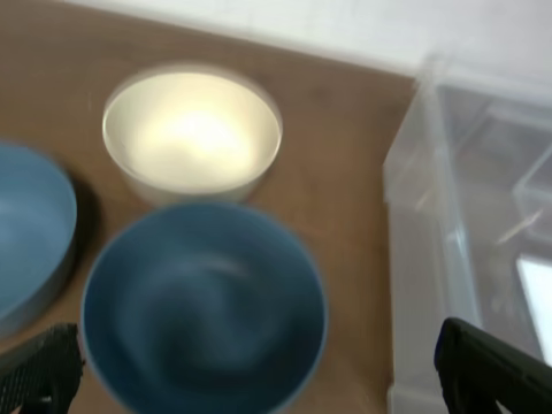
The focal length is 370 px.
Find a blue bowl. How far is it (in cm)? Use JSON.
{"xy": [206, 308], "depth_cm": 31.8}
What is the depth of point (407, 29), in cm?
54.7
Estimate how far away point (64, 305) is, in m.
0.302
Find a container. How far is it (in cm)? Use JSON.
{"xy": [499, 166], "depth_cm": 43.8}
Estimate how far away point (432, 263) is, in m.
0.259
